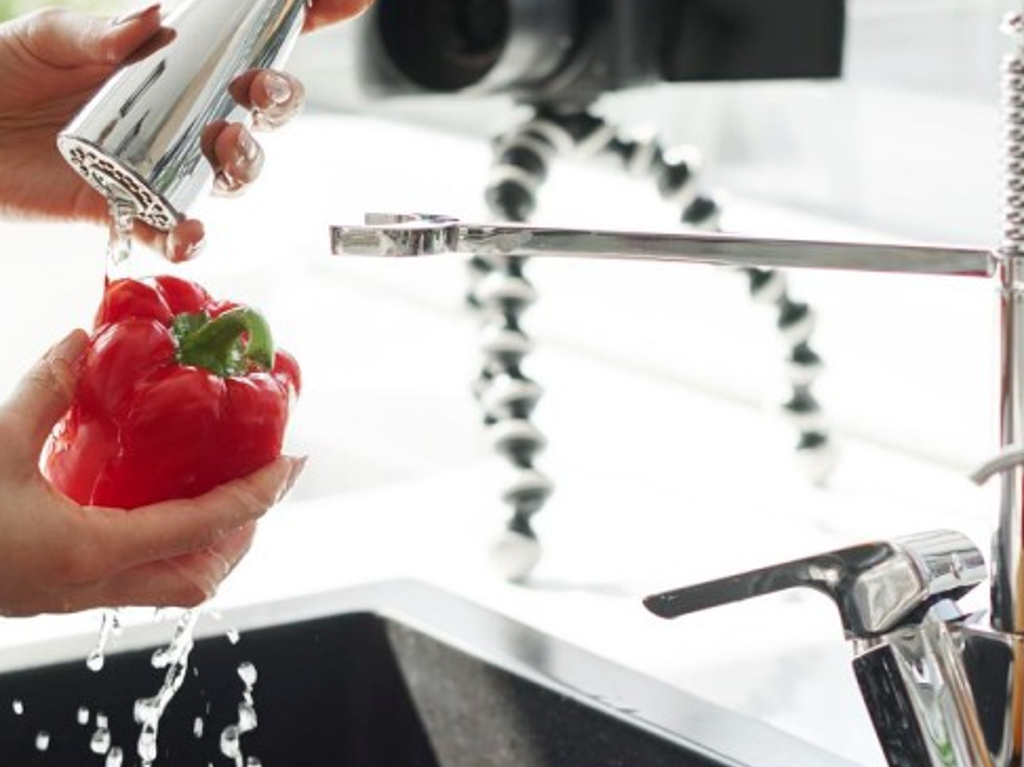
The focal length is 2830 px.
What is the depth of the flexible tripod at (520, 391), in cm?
166.4
